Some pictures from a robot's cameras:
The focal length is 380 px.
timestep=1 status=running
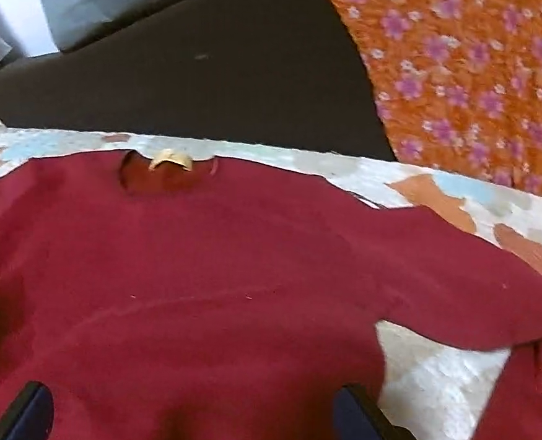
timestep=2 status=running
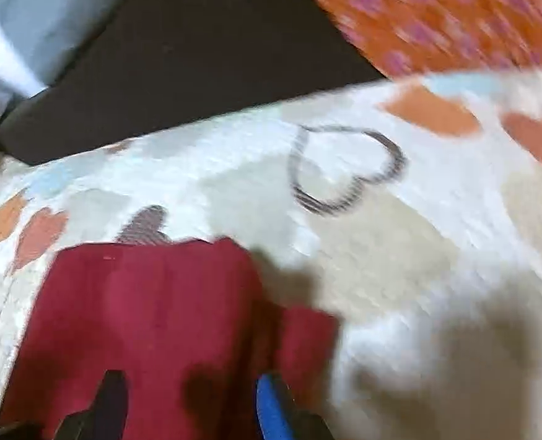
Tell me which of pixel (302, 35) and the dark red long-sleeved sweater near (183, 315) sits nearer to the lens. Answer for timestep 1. dark red long-sleeved sweater near (183, 315)
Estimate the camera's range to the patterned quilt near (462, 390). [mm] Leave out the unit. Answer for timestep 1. 221
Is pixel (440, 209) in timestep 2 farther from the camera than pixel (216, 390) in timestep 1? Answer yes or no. yes
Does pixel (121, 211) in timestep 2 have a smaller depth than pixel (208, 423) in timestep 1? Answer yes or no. no
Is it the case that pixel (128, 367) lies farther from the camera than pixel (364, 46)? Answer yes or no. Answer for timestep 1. no
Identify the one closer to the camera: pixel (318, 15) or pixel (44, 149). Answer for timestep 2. pixel (318, 15)
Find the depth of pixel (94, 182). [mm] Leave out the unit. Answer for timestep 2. 436
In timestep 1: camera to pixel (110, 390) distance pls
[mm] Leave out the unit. 186
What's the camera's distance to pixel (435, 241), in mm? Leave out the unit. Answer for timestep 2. 249
